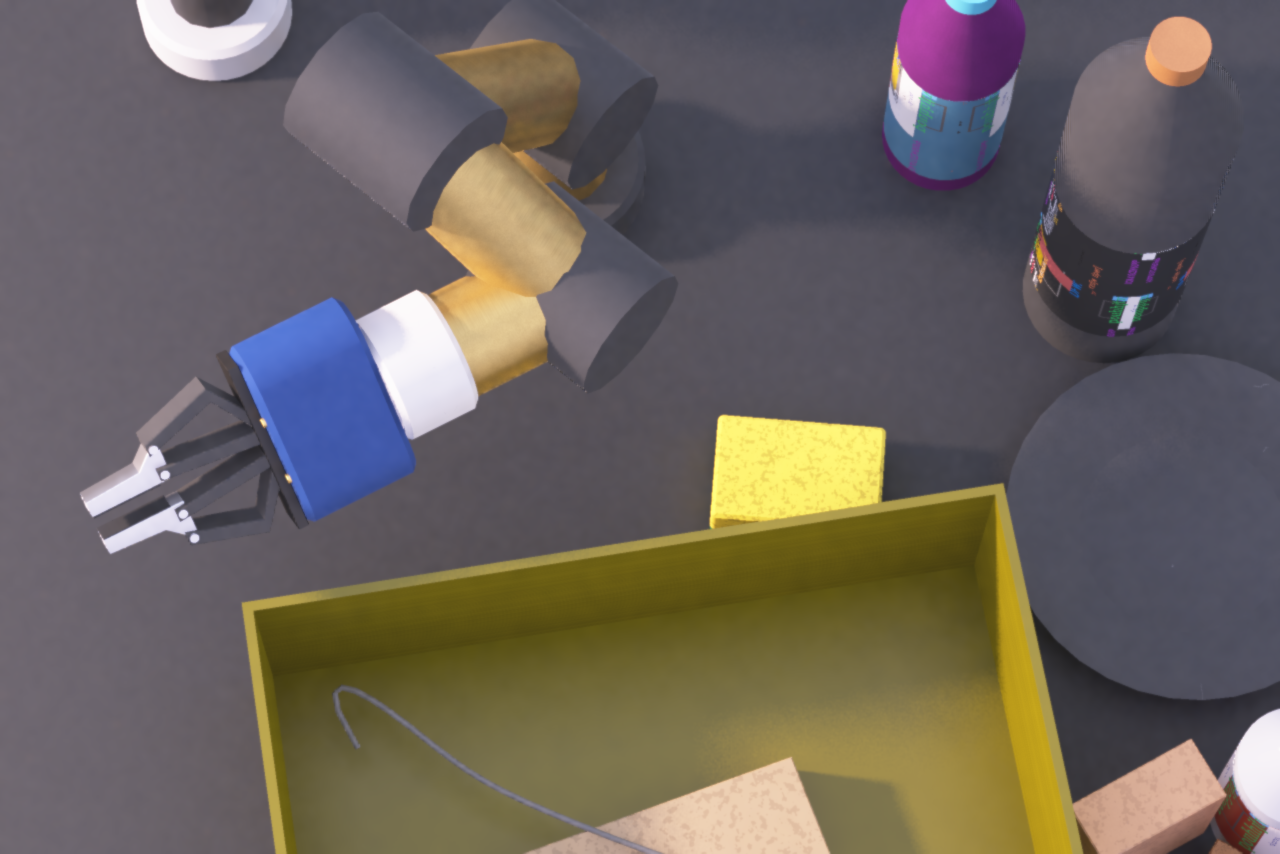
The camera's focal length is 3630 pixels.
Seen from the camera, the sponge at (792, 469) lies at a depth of 199 cm.
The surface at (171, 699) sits 197 cm from the camera.
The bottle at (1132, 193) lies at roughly 183 cm from the camera.
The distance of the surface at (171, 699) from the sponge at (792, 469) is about 36 cm.
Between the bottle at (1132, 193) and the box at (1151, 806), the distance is 32 cm.
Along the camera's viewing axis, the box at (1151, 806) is 187 cm out.
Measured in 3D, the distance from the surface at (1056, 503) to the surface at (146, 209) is 54 cm.
